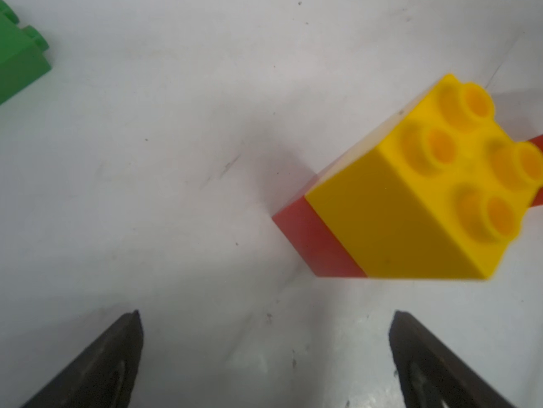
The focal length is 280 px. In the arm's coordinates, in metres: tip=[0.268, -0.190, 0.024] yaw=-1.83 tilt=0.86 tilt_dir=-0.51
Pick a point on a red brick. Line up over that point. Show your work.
Red brick: at (326, 245)
Going straight down, the gripper lands at: (257, 324)
Error right in the picture: about 0.015 m
Error up in the picture: about 0.025 m
Picture right, in the arm's axes = (cos(yaw), sin(yaw)) = (cos(-1.83), sin(-1.83)) = (-0.256, -0.967)
Picture up, in the arm's axes = (-sin(yaw), cos(yaw)) = (0.967, -0.256)
Move = error right * picture right + error up * picture up = 0.015 * (-0.256, -0.967) + 0.025 * (0.967, -0.256) = (0.020, -0.021) m
Goal = tip + move = (0.268, -0.190) + (0.020, -0.021) = (0.288, -0.211) m
Length of the move = sqrt(0.020^2 + (-0.021)^2) = 0.029 m
Lined up to begin with (within 0.02 m)? 0.029 >= 0.02, so no
